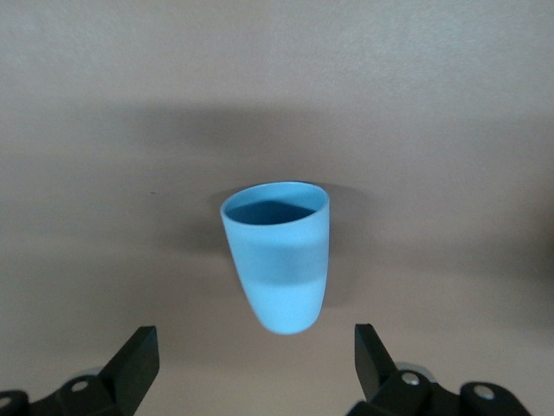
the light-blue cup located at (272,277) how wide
7.2 centimeters
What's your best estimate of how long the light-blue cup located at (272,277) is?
12.4 centimeters
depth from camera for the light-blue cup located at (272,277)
24.1 centimeters
